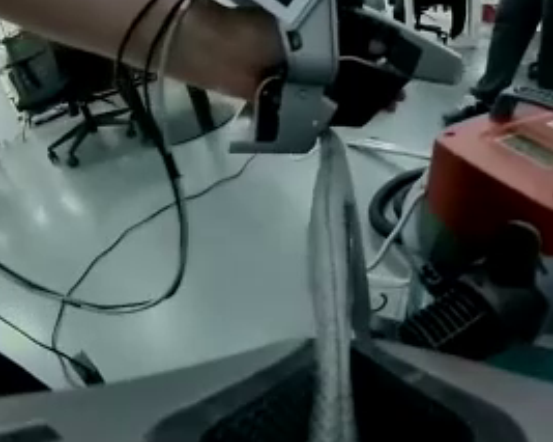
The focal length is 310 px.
What's the straight distance from the surface at 278,125 over to the surface at 543,67? Tell me briefly.
Around 44.9 inches, point to point.
Which lies at a shorter distance from the camera: the surface at 280,247 or the surface at 520,98? Answer in a sentence.
The closer one is the surface at 520,98.
What's the depth to the surface at 193,221? Answer in a sentence.
Its depth is about 40.1 inches.
Measure how far the surface at 280,247 and the surface at 520,98 are from each other. Answer in a sentence.
I'd say 26.9 inches.
I need to know: is the surface at 543,67 nearer the camera than the surface at 529,194 is? Return a boolean.
false
